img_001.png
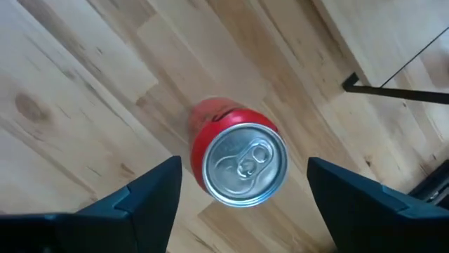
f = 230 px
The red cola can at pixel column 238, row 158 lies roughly 29 millimeters from the fingertips.
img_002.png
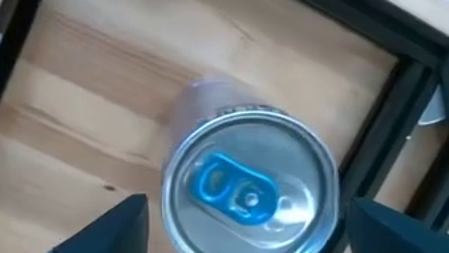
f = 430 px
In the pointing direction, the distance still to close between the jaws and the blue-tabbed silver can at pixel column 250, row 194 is 15 millimeters.
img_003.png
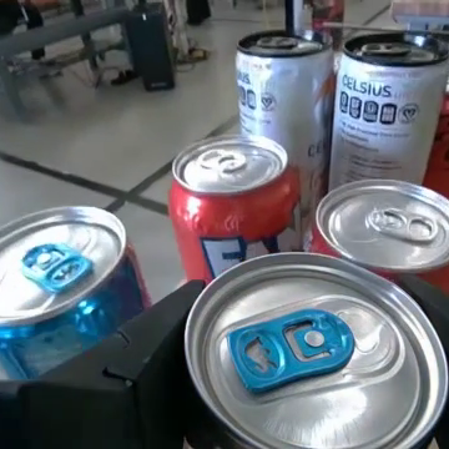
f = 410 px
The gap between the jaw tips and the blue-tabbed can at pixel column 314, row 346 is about 25 millimeters.
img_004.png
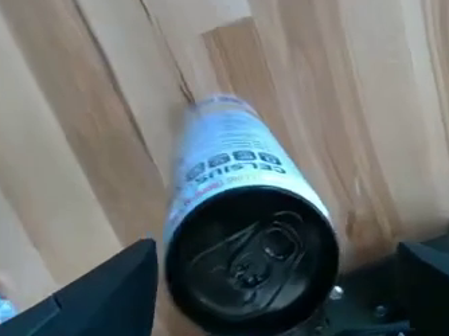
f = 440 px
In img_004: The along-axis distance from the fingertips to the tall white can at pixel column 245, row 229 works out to 24 millimeters.
